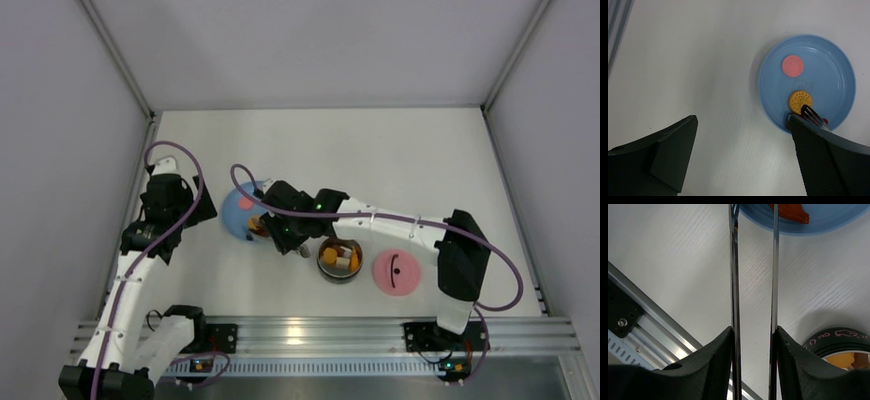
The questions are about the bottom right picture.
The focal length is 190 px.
the blue plate at pixel [836, 204] L-R distance from jaws: right 3.6 inches
the blue plate at pixel [836, 204] forward separation from the gripper tips along the gripper's axis: 5.5 inches
